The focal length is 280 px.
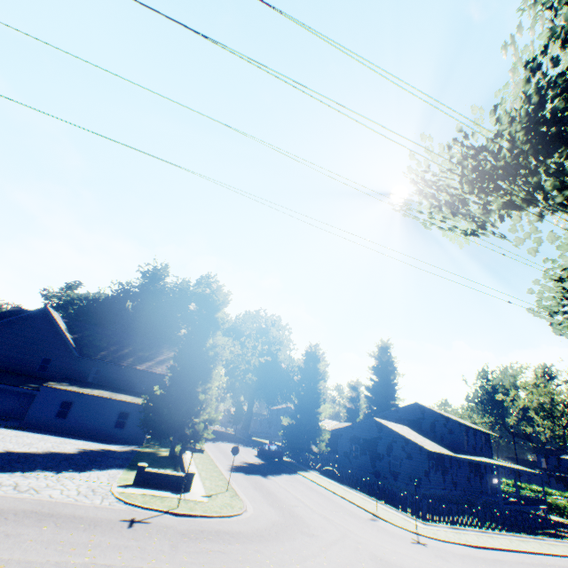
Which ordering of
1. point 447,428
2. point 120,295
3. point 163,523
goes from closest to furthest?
point 163,523, point 447,428, point 120,295

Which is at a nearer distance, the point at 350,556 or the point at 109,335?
the point at 350,556

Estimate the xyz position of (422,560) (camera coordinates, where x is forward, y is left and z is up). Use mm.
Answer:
(11992, -5827, -11674)

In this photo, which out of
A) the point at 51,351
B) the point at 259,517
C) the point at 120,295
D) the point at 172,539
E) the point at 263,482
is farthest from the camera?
the point at 120,295

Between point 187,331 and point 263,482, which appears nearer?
point 263,482

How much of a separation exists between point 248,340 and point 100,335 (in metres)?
19.7

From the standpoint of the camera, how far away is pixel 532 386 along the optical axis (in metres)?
50.0

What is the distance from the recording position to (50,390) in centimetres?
2614

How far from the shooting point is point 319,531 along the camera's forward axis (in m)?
13.1

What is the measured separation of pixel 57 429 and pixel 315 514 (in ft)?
78.7

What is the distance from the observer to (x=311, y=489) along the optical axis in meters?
22.1

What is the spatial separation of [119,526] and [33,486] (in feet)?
16.2

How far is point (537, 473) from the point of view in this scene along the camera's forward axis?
112 ft

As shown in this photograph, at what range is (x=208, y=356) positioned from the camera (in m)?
26.4

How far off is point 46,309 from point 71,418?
13577mm

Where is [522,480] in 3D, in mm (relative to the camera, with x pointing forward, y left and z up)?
(69500, -58315, -48107)

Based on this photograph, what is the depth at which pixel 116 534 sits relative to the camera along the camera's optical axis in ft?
29.7

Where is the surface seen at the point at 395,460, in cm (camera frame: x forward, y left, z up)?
(3900, -1530, -2419)

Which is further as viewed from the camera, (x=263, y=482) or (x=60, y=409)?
(x=60, y=409)

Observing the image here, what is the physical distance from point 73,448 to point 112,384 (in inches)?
511

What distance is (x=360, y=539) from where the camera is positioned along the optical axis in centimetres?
1311

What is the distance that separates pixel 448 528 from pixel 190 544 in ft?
57.2

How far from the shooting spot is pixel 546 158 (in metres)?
7.72
